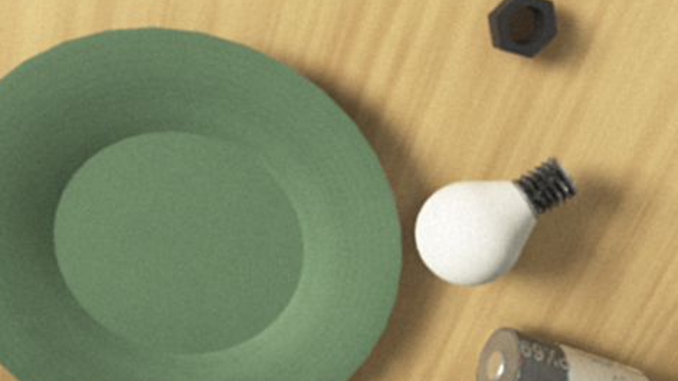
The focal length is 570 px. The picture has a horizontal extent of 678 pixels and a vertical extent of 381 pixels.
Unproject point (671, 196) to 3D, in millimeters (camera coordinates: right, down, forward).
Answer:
(130, 2, 225)

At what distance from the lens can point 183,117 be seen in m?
0.199

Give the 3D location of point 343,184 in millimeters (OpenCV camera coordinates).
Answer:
(1, -2, 206)

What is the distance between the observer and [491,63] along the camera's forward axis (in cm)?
20.4

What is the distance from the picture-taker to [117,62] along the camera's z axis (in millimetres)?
187

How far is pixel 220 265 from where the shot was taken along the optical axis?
0.733ft

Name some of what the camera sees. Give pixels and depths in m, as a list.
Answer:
- nut (539, 30): 0.195 m
- plate (169, 232): 0.218 m
- bulb (487, 222): 0.188 m

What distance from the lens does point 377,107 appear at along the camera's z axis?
208 millimetres

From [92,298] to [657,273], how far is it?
0.230 m

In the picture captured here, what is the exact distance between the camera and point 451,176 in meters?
0.219

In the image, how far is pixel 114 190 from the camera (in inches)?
8.30

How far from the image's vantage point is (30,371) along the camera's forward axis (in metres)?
0.226

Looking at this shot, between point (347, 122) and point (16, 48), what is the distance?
0.117 meters
